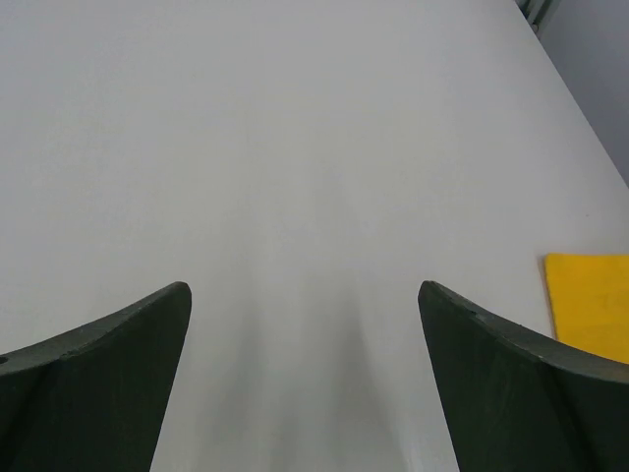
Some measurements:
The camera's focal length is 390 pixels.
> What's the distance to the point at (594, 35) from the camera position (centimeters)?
Around 36.2 centimeters
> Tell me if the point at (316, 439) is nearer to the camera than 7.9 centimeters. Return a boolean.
False
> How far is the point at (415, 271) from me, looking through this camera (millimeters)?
Around 242 millimeters
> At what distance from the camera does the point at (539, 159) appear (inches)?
Around 12.0 inches
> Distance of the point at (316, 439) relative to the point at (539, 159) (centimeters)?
Around 26.7 centimeters
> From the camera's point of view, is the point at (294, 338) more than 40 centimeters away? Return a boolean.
False
